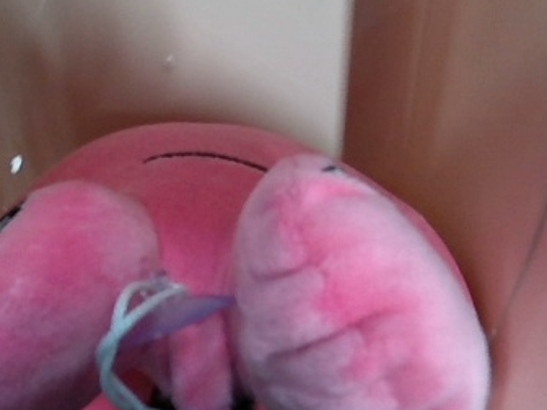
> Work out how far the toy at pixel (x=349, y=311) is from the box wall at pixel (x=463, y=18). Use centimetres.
17.9 centimetres.
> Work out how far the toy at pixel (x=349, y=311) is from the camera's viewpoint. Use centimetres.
9.7 centimetres.
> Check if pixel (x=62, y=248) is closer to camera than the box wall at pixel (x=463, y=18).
Yes.
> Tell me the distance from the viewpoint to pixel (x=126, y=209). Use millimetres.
118 millimetres.
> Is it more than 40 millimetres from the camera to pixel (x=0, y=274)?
Yes.
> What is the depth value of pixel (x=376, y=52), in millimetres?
262 millimetres.
